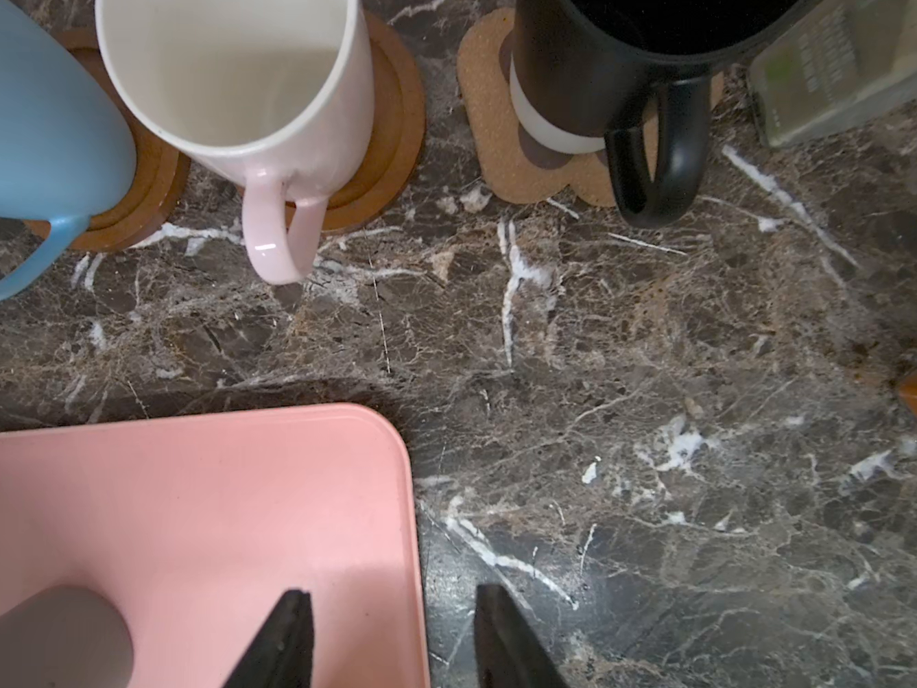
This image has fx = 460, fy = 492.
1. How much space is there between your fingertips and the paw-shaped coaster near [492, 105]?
22.2 centimetres.
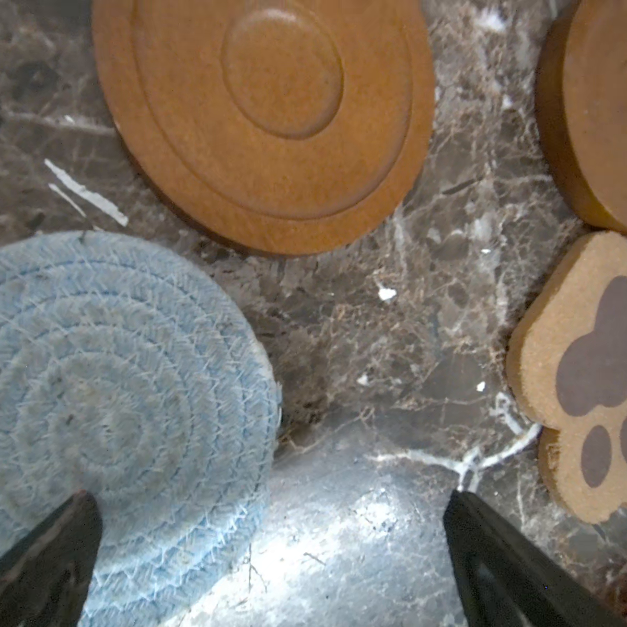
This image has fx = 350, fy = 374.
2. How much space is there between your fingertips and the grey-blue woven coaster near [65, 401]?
6.3 centimetres.
